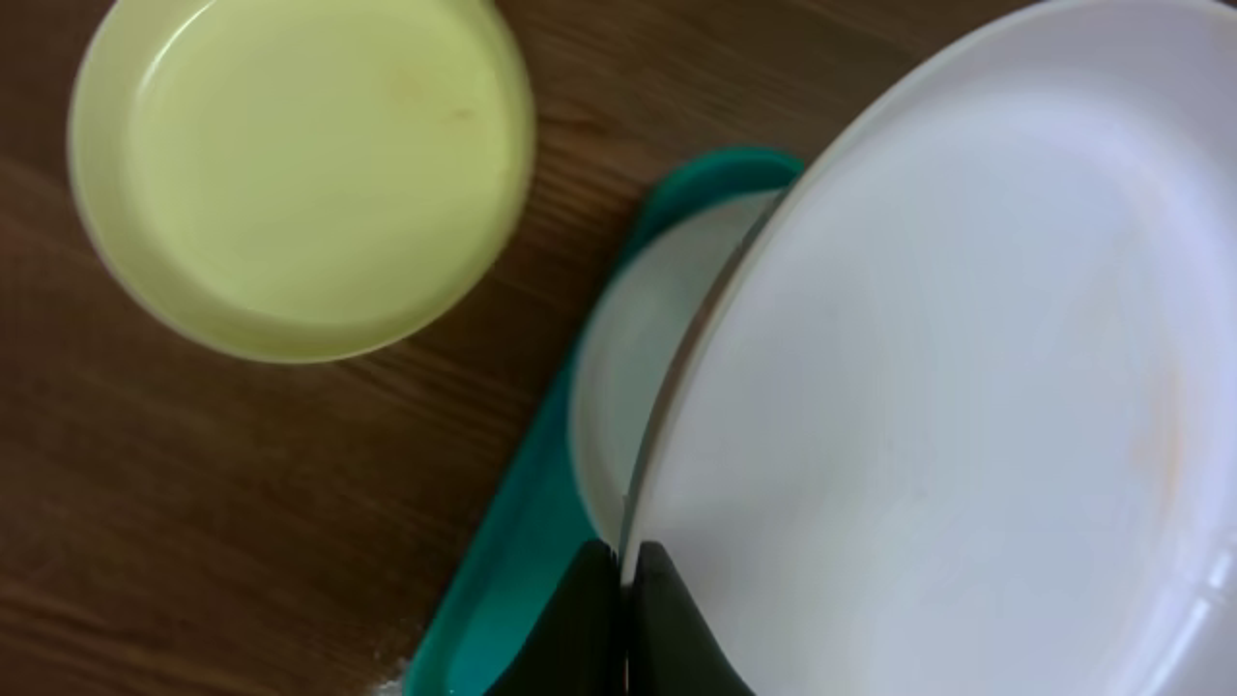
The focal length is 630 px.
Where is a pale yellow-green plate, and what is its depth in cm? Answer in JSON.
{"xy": [300, 165], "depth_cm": 27.4}
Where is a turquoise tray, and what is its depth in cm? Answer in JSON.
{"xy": [507, 532], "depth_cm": 27.2}
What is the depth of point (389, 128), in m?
0.28
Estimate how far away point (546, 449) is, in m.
0.27
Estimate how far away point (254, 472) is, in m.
0.27
